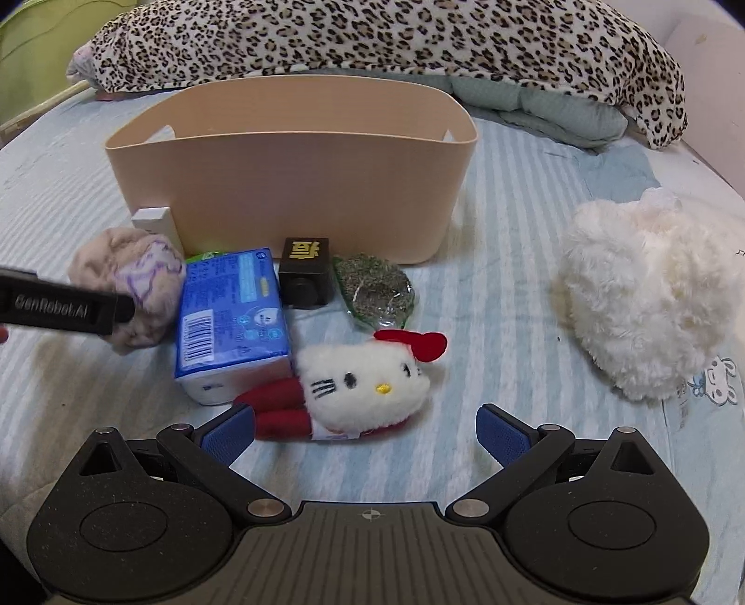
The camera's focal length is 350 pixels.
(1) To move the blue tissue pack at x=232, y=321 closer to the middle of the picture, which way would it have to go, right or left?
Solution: Right
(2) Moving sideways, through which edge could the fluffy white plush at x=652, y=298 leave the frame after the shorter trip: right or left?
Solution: Right
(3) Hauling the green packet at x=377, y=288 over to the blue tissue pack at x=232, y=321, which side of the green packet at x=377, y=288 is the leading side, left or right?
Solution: Left
